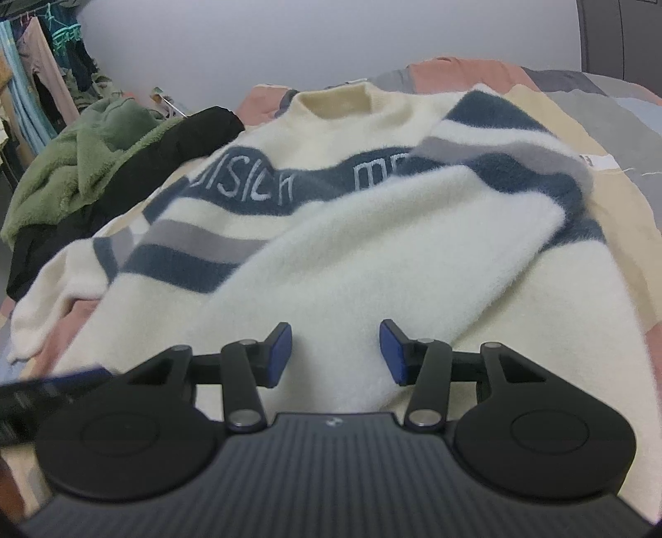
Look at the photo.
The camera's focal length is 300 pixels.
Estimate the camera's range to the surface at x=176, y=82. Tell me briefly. Looks like 146.6cm.
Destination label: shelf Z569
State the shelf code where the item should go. Z569
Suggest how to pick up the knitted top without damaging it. Grip gently and avoid snagging the knit.
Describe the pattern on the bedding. Patchwork-like blocks of muted colours.
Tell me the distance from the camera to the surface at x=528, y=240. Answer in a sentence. The surface at x=528, y=240 sits about 14.9cm away.
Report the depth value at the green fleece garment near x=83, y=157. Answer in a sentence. It's roughly 46.7cm from the lens.
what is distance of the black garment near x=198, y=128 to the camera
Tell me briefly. Roughly 52.5cm from the viewpoint.
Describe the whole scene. A fuzzy cream sweater with dark blue and grey bands is spread on a bed with multicoloured bedding, one sleeve folded across its front. A green fleecy item and a black garment are piled to the left, with more clothes hanging behind them. A black gripper with two blue-tipped fingers is in the foreground.
